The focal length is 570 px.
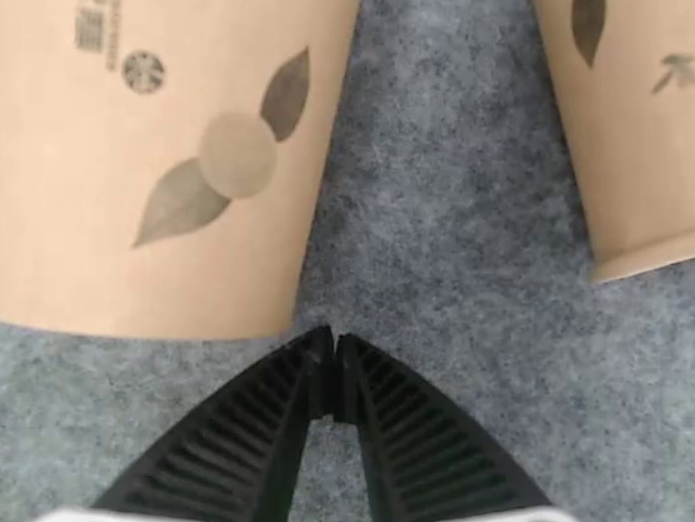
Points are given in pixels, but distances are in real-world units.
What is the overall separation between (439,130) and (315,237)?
0.041 meters

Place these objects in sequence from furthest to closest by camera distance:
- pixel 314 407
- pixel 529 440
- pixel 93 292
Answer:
pixel 529 440, pixel 314 407, pixel 93 292

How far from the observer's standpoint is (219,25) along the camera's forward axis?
84mm

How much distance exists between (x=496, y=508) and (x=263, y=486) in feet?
0.109

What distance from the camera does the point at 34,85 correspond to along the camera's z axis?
83 millimetres

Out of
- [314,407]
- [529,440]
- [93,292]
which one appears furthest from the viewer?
[529,440]

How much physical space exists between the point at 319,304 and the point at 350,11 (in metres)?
0.066

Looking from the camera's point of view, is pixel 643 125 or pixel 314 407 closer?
pixel 643 125

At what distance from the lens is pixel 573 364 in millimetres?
140

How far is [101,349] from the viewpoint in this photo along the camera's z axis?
13.6 cm

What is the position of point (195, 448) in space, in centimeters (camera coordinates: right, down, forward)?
(-2.4, 2.9, 9.0)

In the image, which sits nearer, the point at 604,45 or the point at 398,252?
the point at 604,45

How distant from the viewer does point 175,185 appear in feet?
0.288

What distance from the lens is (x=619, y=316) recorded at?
0.141 m

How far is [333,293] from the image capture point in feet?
0.452

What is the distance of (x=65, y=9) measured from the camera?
3.15 inches

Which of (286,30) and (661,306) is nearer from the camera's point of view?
(286,30)

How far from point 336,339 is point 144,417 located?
4.8 centimetres

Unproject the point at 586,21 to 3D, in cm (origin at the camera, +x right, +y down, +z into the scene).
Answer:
(4.4, -4.4, 10.4)

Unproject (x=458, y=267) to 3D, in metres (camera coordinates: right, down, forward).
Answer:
(0.027, 0.002, 0.140)

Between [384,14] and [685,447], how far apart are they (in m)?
0.131

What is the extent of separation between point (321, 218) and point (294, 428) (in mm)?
54

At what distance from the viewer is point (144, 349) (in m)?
0.136
